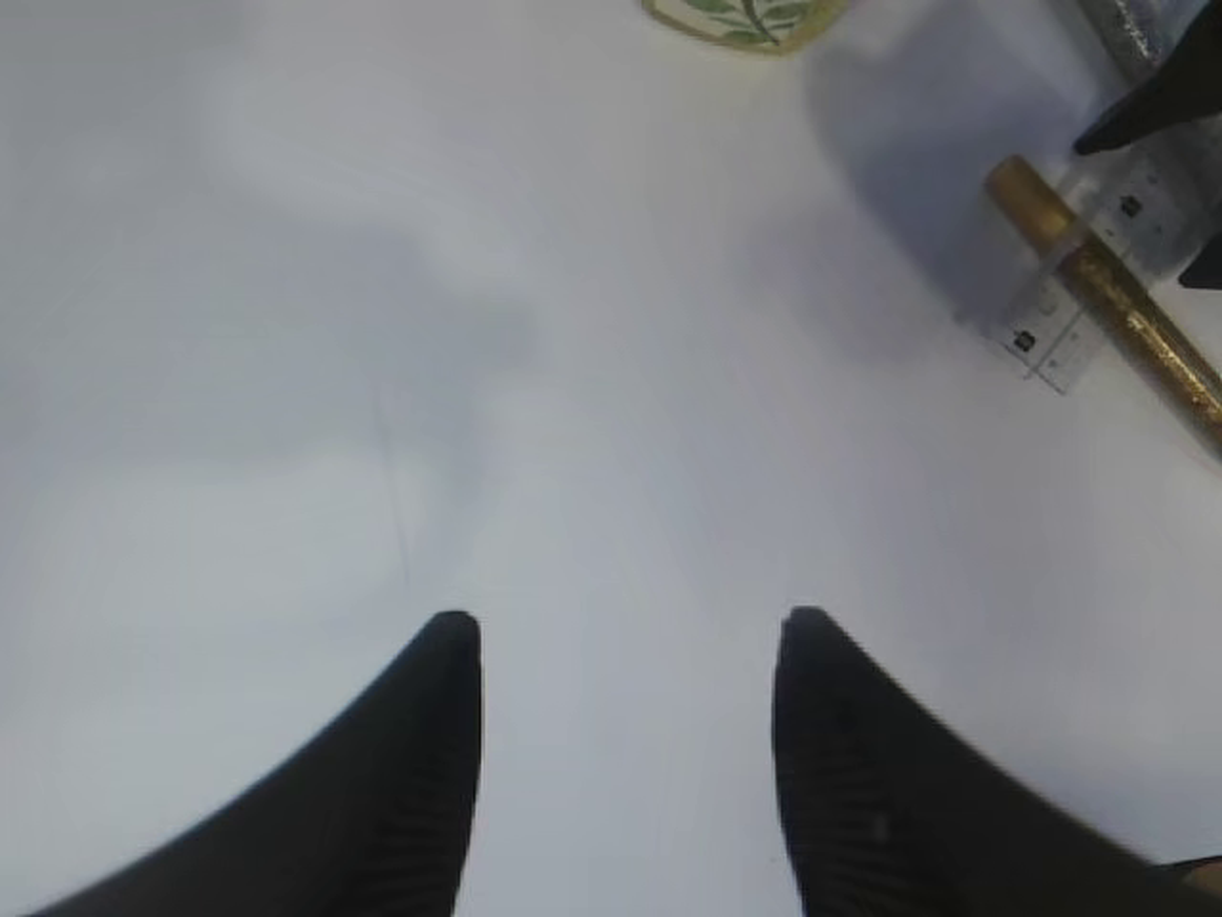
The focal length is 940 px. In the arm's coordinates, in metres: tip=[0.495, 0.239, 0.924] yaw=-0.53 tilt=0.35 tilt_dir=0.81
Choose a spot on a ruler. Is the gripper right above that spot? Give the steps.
Ruler: pixel (1051, 325)
Where the gripper would land: (579, 522)
Error right in the image: about 0.136 m
Error up in the image: about 0.057 m
Image right, in the arm's axes = (cos(yaw), sin(yaw)) = (cos(-0.53), sin(-0.53)) = (0.863, -0.506)
Image up, in the arm's axes = (-sin(yaw), cos(yaw)) = (0.506, 0.863)
Move = error right * image right + error up * image up = 0.136 * (0.863, -0.506) + 0.057 * (0.506, 0.863) = (0.146, -0.020) m
New position = tip + move = (0.495, 0.239) + (0.146, -0.020) = (0.641, 0.219) m
Distance to move = sqrt(0.146^2 + (-0.020)^2) = 0.147 m
Lined up (within 0.02 m)? 0.147 >= 0.02, so no
